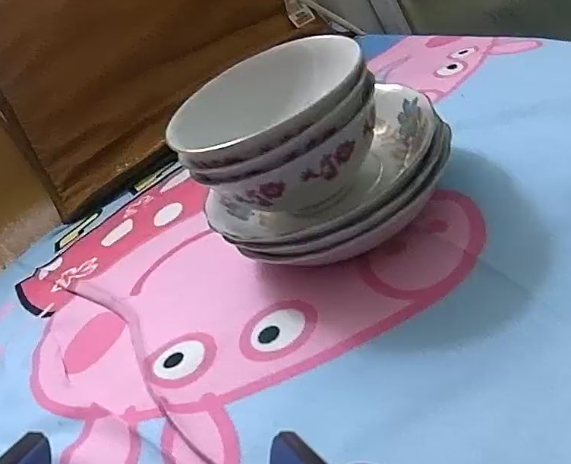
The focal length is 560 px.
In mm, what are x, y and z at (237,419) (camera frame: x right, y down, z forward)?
(-16, 67, 195)

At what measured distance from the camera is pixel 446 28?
63.4cm

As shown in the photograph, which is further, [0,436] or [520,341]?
[0,436]

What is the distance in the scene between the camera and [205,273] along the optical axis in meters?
0.292

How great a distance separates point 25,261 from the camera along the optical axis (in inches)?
20.04

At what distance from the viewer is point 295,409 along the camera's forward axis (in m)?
0.190

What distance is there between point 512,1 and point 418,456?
51.5 centimetres

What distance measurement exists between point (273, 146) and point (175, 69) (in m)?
0.452

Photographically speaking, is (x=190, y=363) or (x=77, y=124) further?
(x=77, y=124)

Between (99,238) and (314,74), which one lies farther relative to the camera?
(99,238)

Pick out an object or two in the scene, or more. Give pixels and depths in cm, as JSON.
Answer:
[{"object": "bowls", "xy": [279, 126], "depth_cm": 20.2}, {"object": "plates", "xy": [332, 232], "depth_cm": 21.7}]

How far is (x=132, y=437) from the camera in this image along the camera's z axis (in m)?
0.206

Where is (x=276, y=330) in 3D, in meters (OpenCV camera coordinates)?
(-0.004, 0.040, 0.228)

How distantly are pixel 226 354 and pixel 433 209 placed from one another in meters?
0.110

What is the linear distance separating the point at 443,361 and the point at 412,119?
0.365 ft

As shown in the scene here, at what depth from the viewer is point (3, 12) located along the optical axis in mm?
516

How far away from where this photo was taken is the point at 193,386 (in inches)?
8.61

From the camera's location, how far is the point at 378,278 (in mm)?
228
